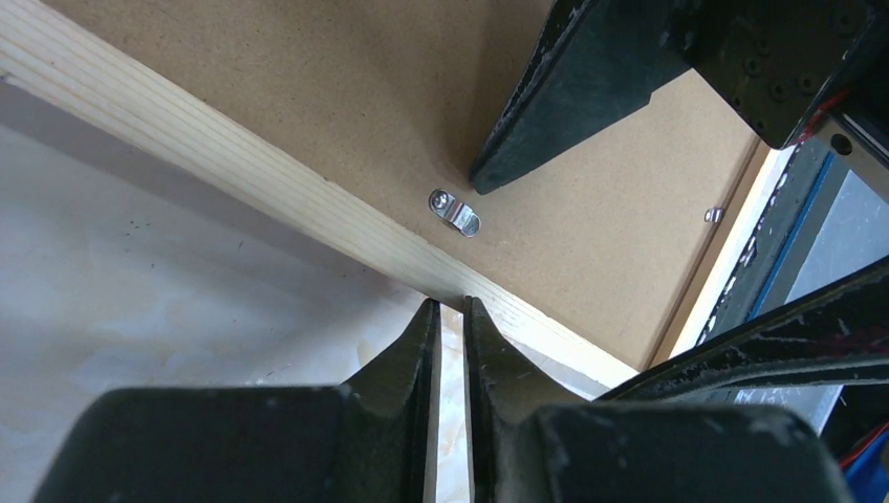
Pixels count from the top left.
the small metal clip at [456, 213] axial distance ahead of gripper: 2.4 centimetres
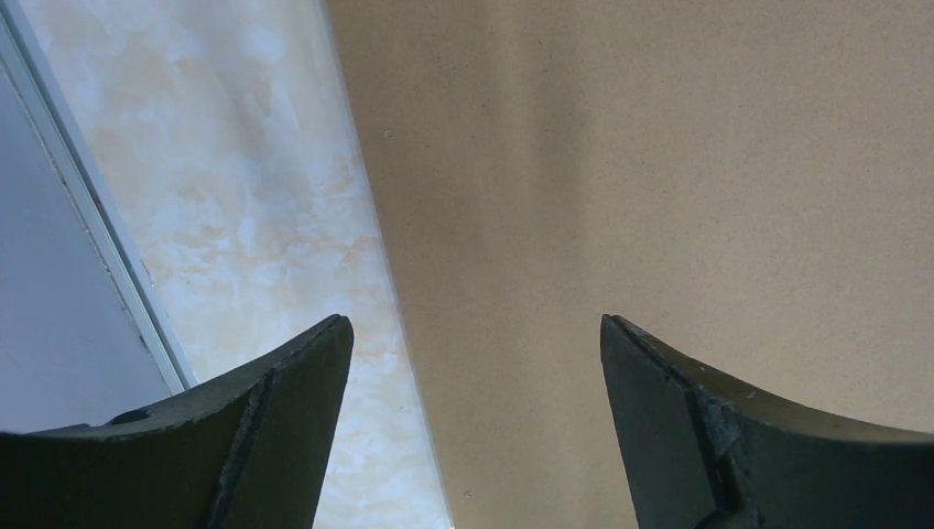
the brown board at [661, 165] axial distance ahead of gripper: 8.0 centimetres
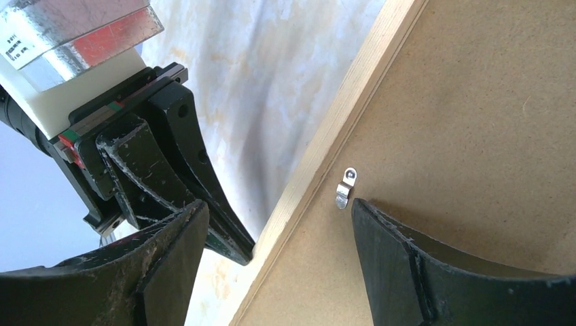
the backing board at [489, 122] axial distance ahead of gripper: 0.9 centimetres
